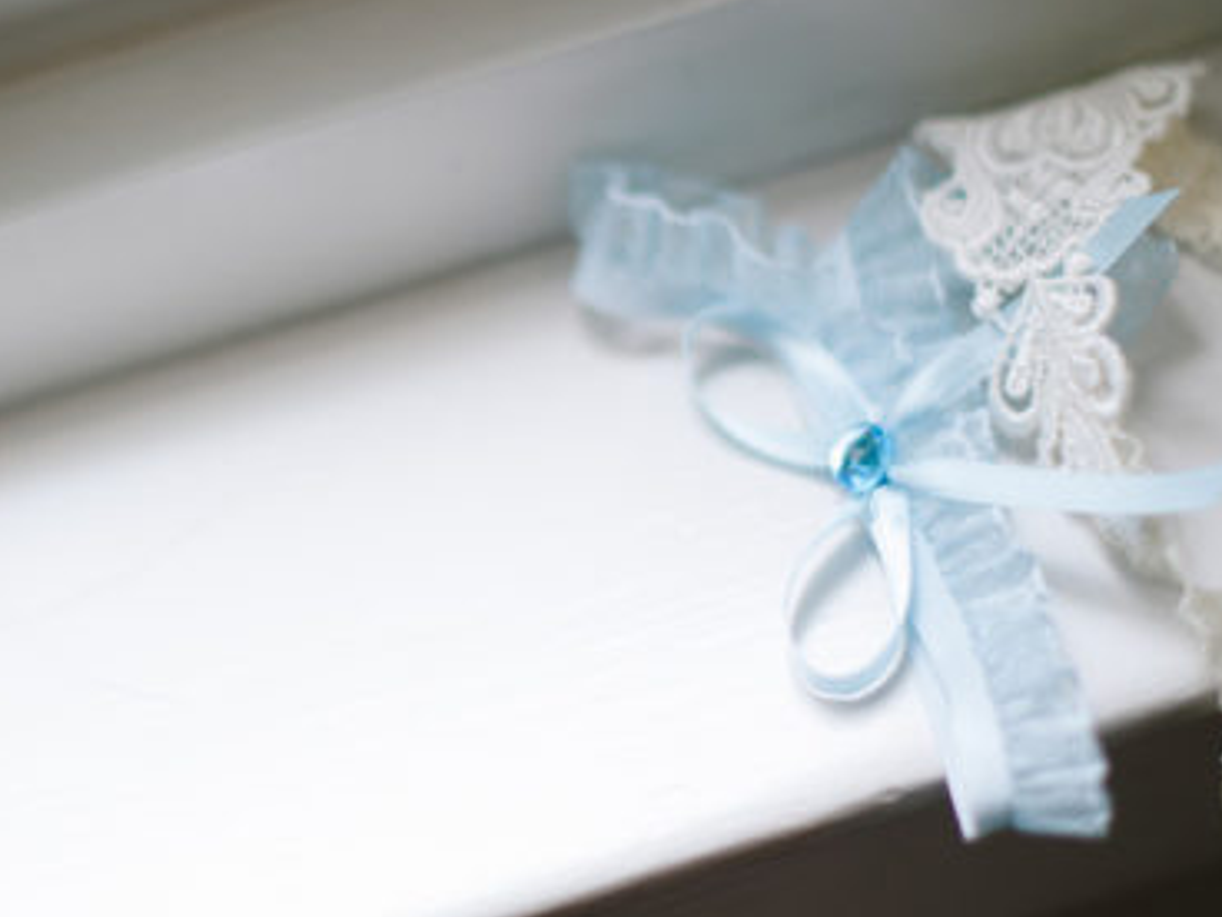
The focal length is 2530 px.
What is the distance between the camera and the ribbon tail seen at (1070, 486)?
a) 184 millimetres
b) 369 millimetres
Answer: b
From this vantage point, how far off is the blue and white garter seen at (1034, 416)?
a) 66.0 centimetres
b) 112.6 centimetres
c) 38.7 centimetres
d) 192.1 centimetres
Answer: c
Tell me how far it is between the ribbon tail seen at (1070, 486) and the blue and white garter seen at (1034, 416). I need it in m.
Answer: 0.020 metres
